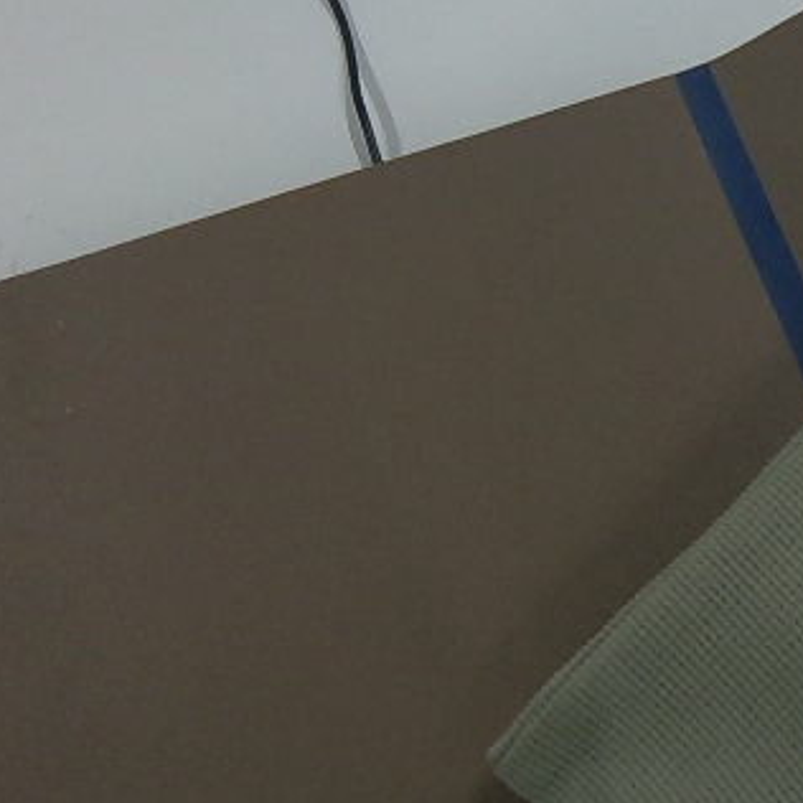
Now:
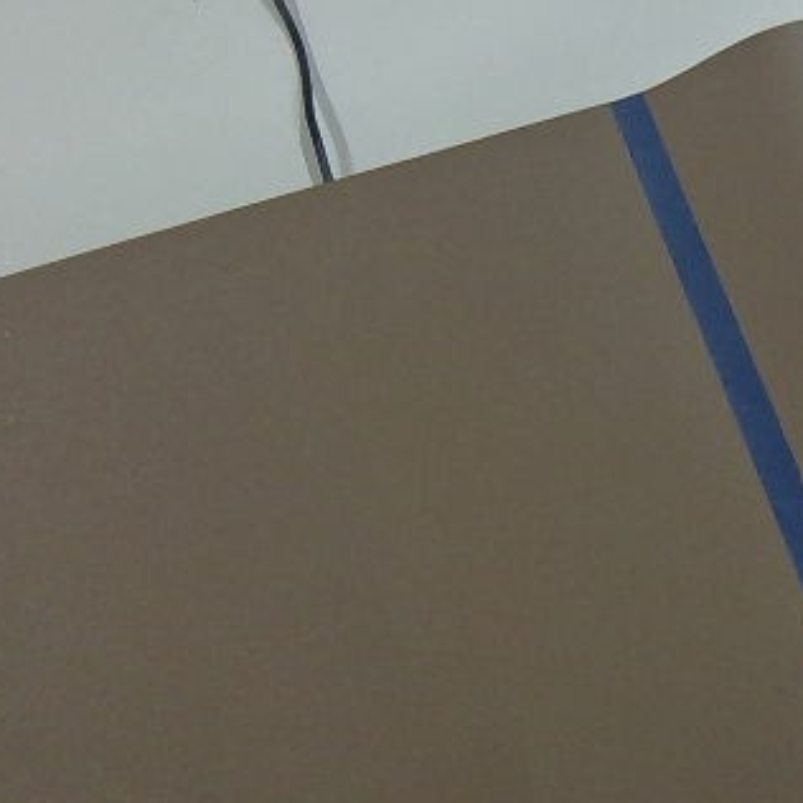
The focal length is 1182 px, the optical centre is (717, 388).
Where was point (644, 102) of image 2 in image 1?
[709, 73]
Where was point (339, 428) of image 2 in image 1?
[402, 415]
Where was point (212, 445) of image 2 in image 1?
[272, 435]
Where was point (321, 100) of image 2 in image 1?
[367, 77]
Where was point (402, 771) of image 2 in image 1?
[477, 771]
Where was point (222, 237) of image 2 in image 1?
[276, 219]
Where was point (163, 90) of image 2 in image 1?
[206, 70]
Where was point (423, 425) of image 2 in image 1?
[488, 412]
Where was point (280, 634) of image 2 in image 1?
[348, 629]
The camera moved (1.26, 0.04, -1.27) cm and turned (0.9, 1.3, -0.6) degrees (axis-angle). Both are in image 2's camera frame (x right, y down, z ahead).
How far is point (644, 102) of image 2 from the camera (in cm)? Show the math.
Match in image 1: (709, 73)
Lens distortion: small
Without the rotation = (709, 73) rotated by (-0.9, -1.3, 0.6) degrees = (685, 92)
Disparity in x = 685 - 644 = 41 px
Pixels from centre = 685 - 717 = -32 px
Depth = (focal length * move right - pixels from centre * move ahead) / disparity = (1182 * 1.26 - (-32) * (-1.27)) / 41 = (1489.32 - 40.64) / 41 = 1448.68 / 41 = 35.3 cm
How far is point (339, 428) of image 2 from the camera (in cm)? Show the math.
Match in image 1: (402, 415)
Lens distortion: small
Without the rotation = (402, 415) rotated by (-0.9, -1.3, 0.6) degrees = (373, 430)
Disparity in x = 373 - 339 = 34 px
Pixels from centre = 373 - 717 = -344 px
Depth = (focal length * move right - pixels from centre * move ahead) / disparity = (1182 * 1.26 - (-344) * (-1.27)) / 34 = (1489.32 - 436.88) / 34 = 1052.44 / 34 = 31.0 cm
